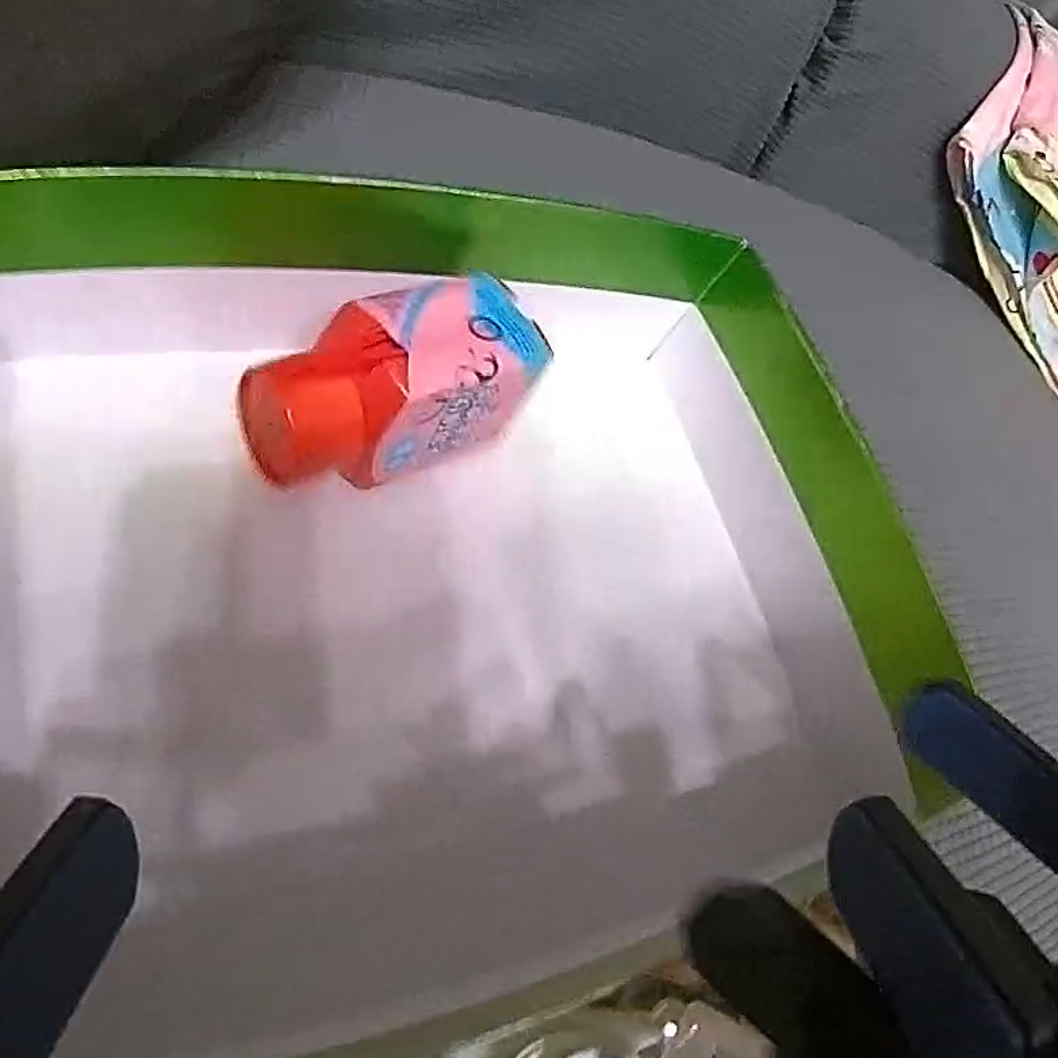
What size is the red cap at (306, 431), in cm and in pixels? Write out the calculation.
Real span ≈ 3.3 cm
Opposite edges: (287, 356), (317, 475)
Span in pixels = √((317 − 287)² + (475 − 356)²) = 123 px
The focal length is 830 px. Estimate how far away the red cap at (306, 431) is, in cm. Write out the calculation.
Distance from the camera = focal length × real span / span in pixels = 830 × 3.3 / 123 = 22.3 cm
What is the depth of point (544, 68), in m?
0.429
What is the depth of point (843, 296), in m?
0.447
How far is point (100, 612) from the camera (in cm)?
19.5
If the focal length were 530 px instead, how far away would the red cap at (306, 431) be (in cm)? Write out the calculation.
Distance from the camera = focal length × real span / span in pixels = 530 × 3.3 / 123 = 14.2 cm
